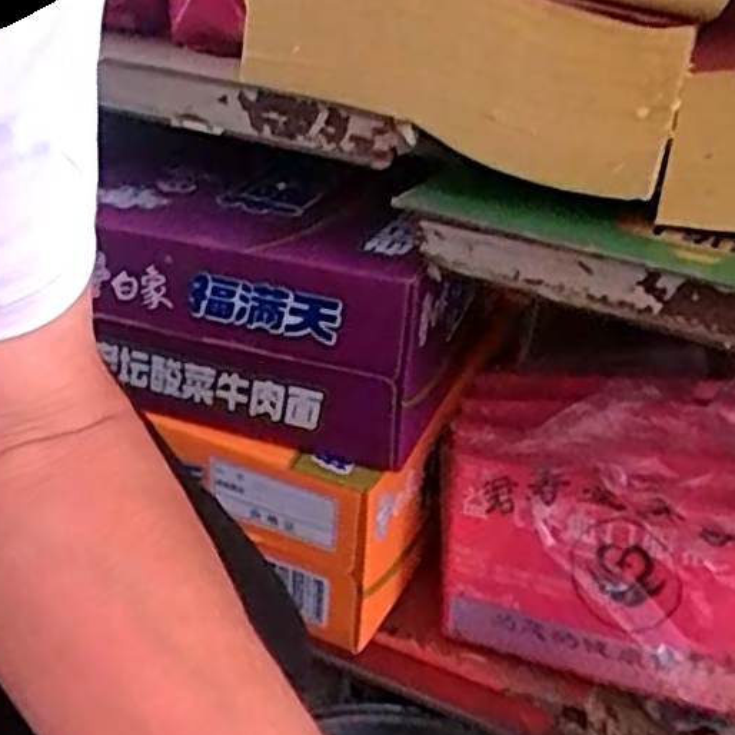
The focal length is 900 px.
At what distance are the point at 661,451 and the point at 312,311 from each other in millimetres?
284

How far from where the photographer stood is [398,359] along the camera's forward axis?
24.02 inches

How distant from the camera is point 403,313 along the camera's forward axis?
1.966ft

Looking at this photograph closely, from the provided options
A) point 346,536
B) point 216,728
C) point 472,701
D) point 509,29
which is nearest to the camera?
point 216,728

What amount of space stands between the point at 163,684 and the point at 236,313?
0.423 metres

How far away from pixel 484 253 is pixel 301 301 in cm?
13.0

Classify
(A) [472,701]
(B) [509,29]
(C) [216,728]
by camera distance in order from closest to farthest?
(C) [216,728]
(B) [509,29]
(A) [472,701]

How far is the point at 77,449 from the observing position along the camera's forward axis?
280 millimetres

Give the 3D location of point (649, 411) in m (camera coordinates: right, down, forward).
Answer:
(0.214, 0.033, 0.689)

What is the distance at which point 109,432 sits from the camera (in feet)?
0.949

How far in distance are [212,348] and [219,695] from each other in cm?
44.2

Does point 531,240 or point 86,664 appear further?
point 531,240

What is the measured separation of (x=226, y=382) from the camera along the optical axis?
0.664 m

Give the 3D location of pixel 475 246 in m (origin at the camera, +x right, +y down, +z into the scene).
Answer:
(0.069, -0.078, 0.575)

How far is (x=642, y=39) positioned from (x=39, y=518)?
0.431 metres

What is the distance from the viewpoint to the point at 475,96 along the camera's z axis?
1.844 feet

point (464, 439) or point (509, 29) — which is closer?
point (509, 29)

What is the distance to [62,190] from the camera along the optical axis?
24.6 cm

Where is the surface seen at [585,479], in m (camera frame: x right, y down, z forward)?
(0.158, 0.081, 0.660)

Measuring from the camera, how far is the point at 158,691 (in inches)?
9.08

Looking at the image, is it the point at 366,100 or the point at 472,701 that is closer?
the point at 366,100

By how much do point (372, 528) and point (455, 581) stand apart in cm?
11.7

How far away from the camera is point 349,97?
0.568 metres
